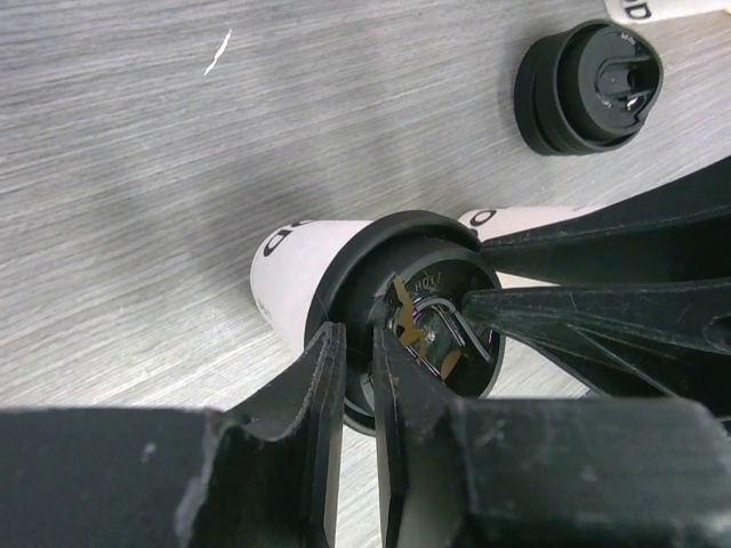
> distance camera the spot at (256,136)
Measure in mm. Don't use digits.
two hundred thirty-four millimetres
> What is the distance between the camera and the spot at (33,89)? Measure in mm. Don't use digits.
one hundred eighty-two millimetres
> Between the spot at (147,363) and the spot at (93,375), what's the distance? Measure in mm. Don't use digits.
twenty-four millimetres
